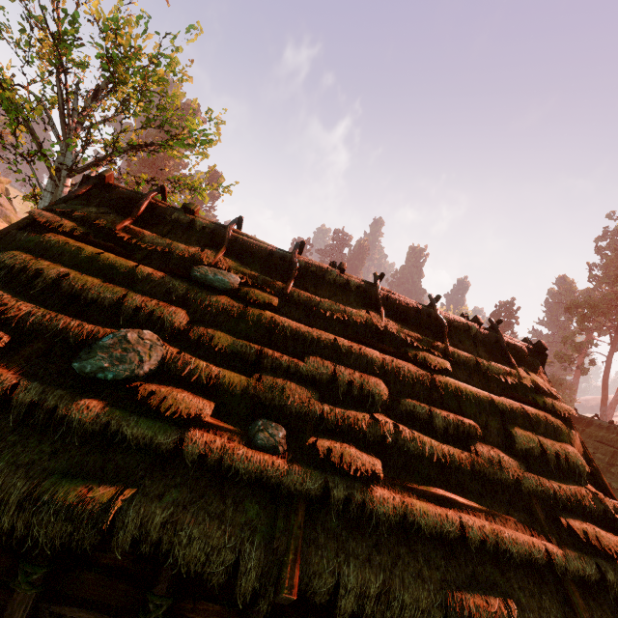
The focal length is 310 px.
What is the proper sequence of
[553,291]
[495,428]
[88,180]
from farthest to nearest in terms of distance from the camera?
[553,291], [88,180], [495,428]

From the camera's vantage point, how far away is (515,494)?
5203mm

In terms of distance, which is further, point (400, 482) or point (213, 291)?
point (213, 291)

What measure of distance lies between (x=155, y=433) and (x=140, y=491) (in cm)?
62

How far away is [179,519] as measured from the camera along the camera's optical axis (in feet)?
11.2

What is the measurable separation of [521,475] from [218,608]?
5144 millimetres

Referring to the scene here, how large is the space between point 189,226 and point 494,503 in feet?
26.6

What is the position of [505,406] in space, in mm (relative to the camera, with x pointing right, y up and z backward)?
(4104, -2027, -6453)

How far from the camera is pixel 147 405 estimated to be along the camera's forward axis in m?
4.14

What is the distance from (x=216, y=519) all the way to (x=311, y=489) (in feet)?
3.88

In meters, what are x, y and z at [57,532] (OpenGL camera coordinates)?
(-2.62, -2.33, -3.22)

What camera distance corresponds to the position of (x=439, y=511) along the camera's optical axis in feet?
14.3

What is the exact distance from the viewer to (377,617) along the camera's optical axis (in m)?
3.58

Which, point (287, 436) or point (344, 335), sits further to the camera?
point (344, 335)

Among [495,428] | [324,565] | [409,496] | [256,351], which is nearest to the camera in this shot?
[324,565]

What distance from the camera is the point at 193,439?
12.9 feet

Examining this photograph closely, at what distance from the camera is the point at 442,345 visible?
23.9 ft

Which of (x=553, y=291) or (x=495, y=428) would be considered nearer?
(x=495, y=428)

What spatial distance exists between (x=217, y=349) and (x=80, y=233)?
143 inches

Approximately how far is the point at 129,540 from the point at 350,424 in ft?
10.2

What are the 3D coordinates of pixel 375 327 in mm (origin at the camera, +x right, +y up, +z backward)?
(1494, -425, -6980)

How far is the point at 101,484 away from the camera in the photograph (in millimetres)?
3375

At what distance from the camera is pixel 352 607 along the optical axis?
356 centimetres
